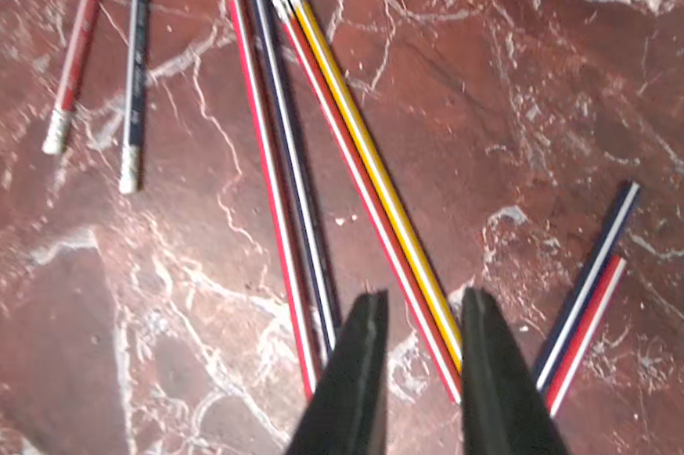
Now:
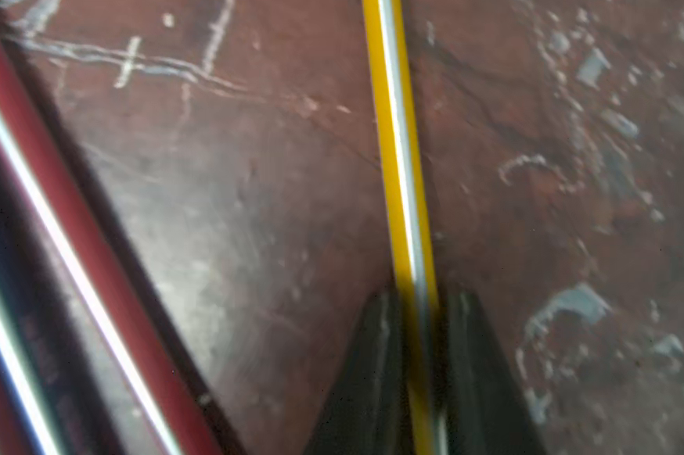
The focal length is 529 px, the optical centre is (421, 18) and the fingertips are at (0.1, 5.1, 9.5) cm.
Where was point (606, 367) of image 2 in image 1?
[522, 245]
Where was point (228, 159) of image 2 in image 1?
[375, 124]
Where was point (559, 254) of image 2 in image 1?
[507, 191]
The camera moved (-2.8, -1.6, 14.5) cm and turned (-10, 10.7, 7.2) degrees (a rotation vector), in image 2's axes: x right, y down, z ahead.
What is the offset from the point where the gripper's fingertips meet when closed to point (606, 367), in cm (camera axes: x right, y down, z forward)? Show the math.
In image 1: (522, 245)
Lens distortion: small
Corrected for the turn = (522, 245) rotated by (10, -10.7, -7.2) degrees = (439, 132)
Shift in y = 132 − 367 = -235 px
Pixels from centre = 132 − 18 = 114 px
Depth = (focal length × move down − pixels from centre × move ahead) ÷ shift = (529 × (-1.6) − 114 × 14.5) ÷ (-235) = (-846.4 − 1653) ÷ (-235) = -2499.4 ÷ (-235) = 10.6 cm
Right of the camera ≈ 3.7 cm
Down from the camera ≈ 6.6 cm
Offset = (right, down, depth) − fingertips = (3.7, 6.6, 10.6) − (0.1, 5.1, 9.5) = (3.6, 1.5, 1.1) cm
Between the fingers? maybe
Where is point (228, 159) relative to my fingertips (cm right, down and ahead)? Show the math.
In image 1: (375, 124)
Lens distortion: small
Corrected for the turn = (375, 124) rotated by (10, -10.7, -7.2) degrees = (283, 43)
Shift in y = 43 − 159 = -116 px
Pixels from centre = 43 − 18 = 25 px
Depth = (focal length × move down − pixels from centre × move ahead) ÷ shift = (529 × (-1.6) − 25 × 14.5) ÷ (-116) = (-846.4 − 362.5) ÷ (-116) = -1208.9 ÷ (-116) = 10.4 cm
Right of the camera ≈ -3.8 cm
Down from the camera ≈ 2.6 cm
Offset = (right, down, depth) − fingertips = (-3.8, 2.6, 10.4) − (0.1, 5.1, 9.5) = (-3.9, -2.5, 0.9) cm
Between the fingers? no
